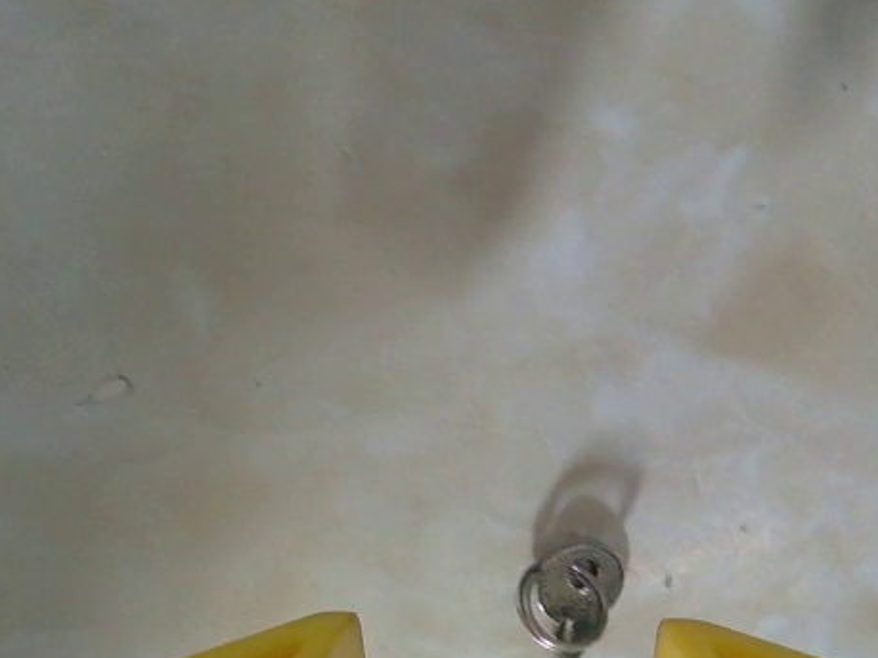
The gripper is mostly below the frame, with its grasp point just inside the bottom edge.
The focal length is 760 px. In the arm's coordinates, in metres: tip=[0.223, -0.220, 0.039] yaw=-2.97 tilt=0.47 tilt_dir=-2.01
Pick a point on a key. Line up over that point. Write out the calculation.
Key: at (567, 626)
Where the gripper would land: (460, 580)
Error right in the picture ≈ 0.016 m
Error up in the picture ≈ -0.008 m
Picture right, in the arm's axes = (cos(yaw), sin(yaw)) = (cos(-2.97), sin(-2.97)) = (-0.985, -0.171)
Picture up, in the arm's axes = (-sin(yaw), cos(yaw)) = (0.171, -0.985)
Move = error right * picture right + error up * picture up = 0.016 * (-0.985, -0.171) + (-0.008) * (0.171, -0.985) = (-0.017, 0.005) m
Goal = tip + move = (0.223, -0.220) + (-0.017, 0.005) = (0.206, -0.215) m
Length of the move = sqrt((-0.017)^2 + 0.005^2) = 0.018 m
Lined up to begin with (within 0.02 m)? 0.018 < 0.02, so yes
